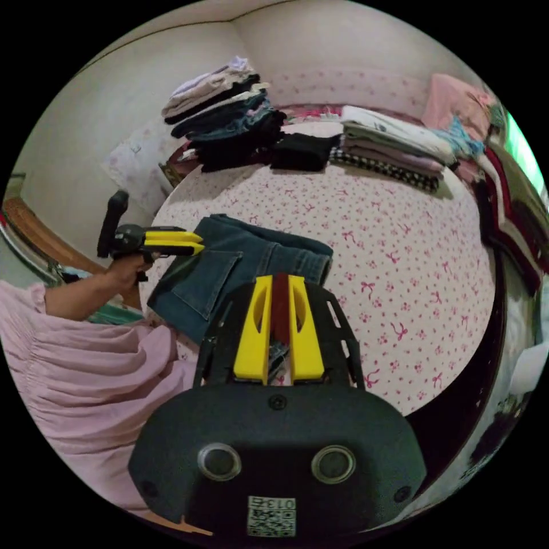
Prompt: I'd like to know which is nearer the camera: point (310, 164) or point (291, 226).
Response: Between point (310, 164) and point (291, 226), the one more in the foreground is point (291, 226).

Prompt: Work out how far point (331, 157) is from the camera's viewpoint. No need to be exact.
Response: Seen from the camera, point (331, 157) lies at a depth of 53 cm.

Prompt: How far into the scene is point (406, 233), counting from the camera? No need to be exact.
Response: Point (406, 233) lies at roughly 36 cm from the camera.

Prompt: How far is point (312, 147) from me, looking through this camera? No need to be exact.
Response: The scene depth at point (312, 147) is 52 cm.

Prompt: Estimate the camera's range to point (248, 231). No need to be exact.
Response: The camera is separated from point (248, 231) by 43 cm.

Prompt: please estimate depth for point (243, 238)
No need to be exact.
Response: The estimated depth of point (243, 238) from the camera is 41 cm.

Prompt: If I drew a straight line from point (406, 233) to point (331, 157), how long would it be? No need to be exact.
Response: The distance from point (406, 233) to point (331, 157) is 44 cm.

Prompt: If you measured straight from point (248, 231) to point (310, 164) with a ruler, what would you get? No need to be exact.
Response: In the real scene, point (248, 231) and point (310, 164) are separated by 41 cm, point to point.

